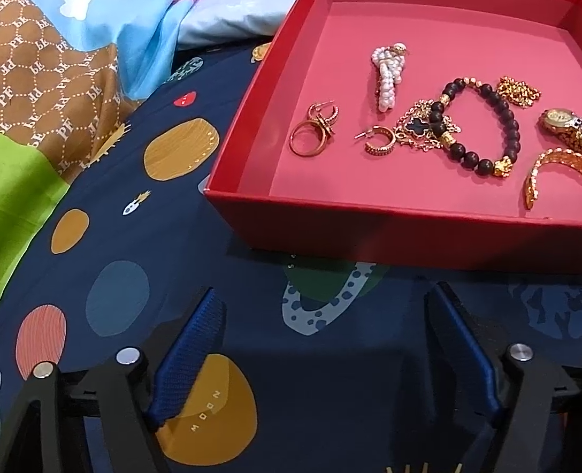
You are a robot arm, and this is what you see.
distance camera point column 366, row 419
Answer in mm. 101mm
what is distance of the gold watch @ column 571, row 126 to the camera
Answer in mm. 124mm
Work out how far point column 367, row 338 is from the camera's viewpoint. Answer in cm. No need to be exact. 12cm
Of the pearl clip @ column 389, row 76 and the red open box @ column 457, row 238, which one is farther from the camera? the pearl clip
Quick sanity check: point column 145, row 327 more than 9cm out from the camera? yes
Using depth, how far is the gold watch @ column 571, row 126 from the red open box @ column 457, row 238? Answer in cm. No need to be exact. 12cm
